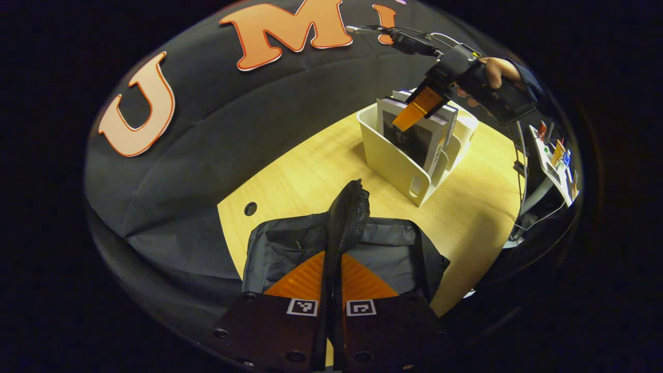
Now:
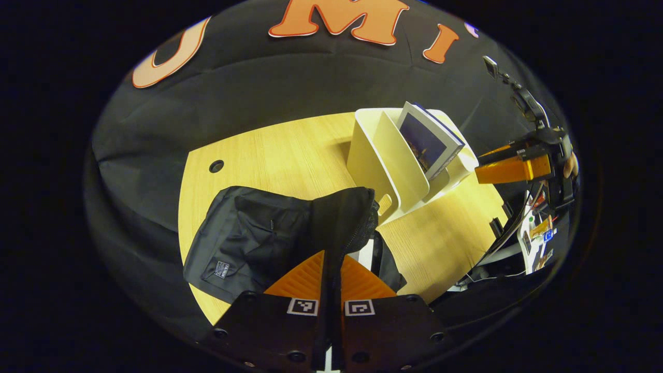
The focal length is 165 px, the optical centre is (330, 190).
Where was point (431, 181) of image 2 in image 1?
[446, 150]
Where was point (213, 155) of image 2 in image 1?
[242, 199]
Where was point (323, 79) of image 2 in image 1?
[308, 97]
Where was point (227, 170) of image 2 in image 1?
[262, 208]
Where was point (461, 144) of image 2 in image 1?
[454, 110]
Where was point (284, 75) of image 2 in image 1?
[273, 106]
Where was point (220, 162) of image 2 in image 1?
[253, 204]
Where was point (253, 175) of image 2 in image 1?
[289, 204]
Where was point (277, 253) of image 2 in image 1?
hidden
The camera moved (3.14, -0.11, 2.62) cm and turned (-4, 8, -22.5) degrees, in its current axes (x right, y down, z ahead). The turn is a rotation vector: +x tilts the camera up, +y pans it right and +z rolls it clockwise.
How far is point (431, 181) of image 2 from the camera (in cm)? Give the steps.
Same point in image 1: (446, 150)
Lens distortion: too large to triangulate
Estimated depth ≈ 35.9 cm
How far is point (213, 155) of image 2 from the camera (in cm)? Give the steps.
Same point in image 1: (242, 199)
Lens distortion: too large to triangulate
Estimated depth ≈ 42.9 cm
